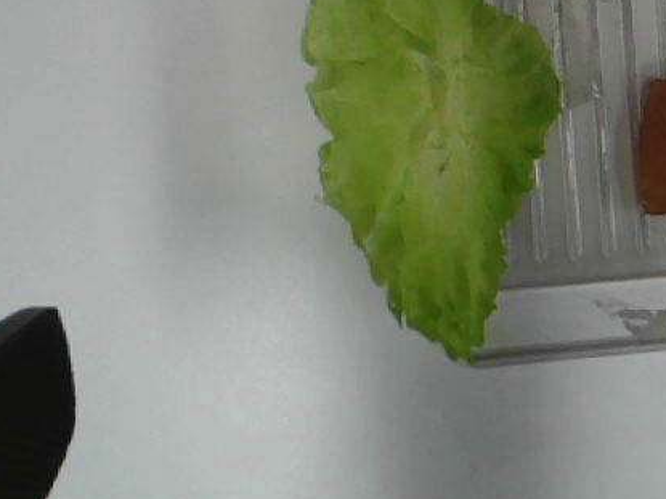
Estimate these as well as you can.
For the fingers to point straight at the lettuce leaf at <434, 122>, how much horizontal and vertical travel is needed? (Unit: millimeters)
12 millimetres right; 11 millimetres up
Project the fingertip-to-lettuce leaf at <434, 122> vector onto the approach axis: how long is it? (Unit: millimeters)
79 millimetres
